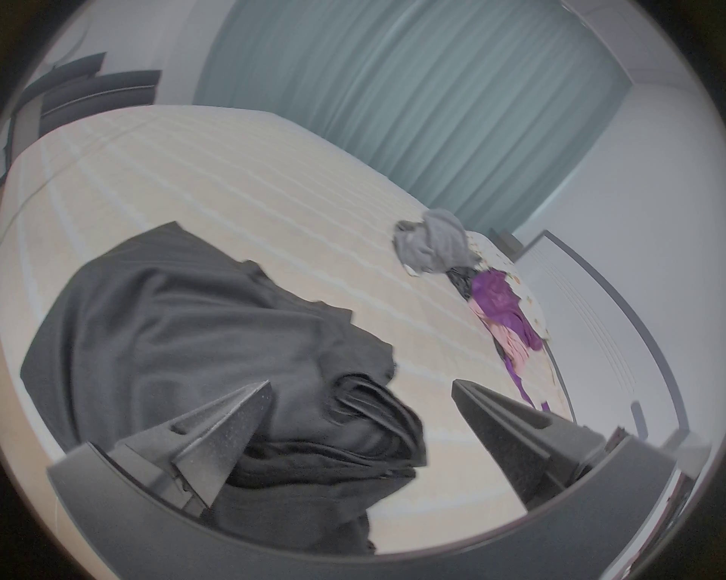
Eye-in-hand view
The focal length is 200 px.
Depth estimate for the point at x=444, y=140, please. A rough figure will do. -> That's 1099 millimetres.
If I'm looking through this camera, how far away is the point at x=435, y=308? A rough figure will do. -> Approximately 352 millimetres.
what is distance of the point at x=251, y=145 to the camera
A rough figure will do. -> Looks like 411 millimetres.
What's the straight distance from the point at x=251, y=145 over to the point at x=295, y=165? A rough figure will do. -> roughly 141 millimetres
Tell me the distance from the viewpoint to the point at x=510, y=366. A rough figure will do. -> Around 368 millimetres.
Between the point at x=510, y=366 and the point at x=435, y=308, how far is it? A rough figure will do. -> 252 millimetres
